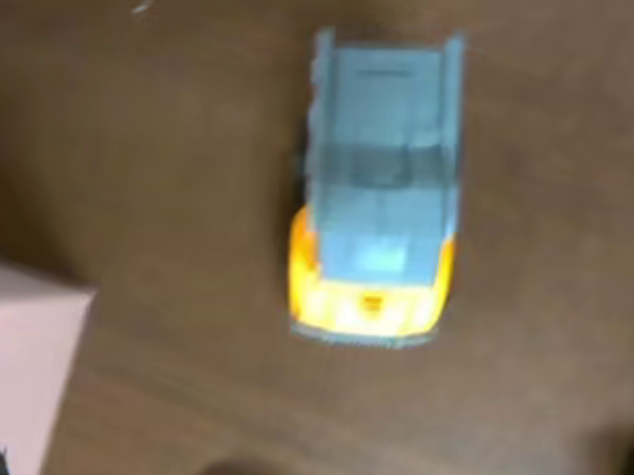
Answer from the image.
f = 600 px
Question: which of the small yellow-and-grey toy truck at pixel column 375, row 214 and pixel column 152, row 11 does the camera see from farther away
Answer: pixel column 152, row 11

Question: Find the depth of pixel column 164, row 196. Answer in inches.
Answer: 10.3 in

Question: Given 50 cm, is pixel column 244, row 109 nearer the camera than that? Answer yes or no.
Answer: yes

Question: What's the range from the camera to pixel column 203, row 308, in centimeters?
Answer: 25.7 cm

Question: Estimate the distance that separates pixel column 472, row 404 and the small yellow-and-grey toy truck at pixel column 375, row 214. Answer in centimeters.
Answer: 11.4 cm

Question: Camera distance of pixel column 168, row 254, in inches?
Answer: 10.2 in

